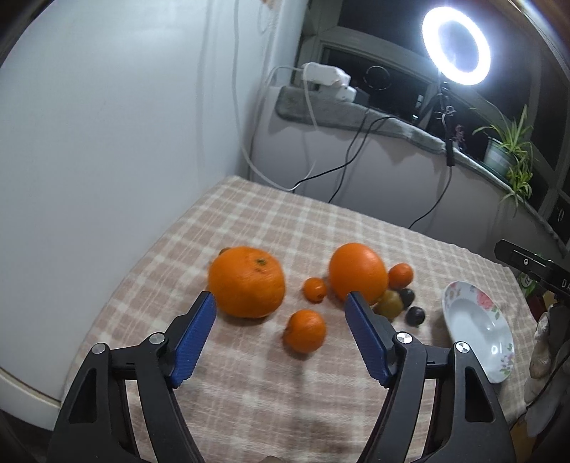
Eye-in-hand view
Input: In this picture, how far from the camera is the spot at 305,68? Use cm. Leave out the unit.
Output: 41.2
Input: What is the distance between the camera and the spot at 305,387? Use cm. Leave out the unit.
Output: 15.5
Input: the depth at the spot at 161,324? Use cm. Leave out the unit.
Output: 17.3
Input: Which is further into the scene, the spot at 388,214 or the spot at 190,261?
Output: spot at 388,214
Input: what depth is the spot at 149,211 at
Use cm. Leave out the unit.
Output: 22.6
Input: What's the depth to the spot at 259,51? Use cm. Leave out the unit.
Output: 34.1
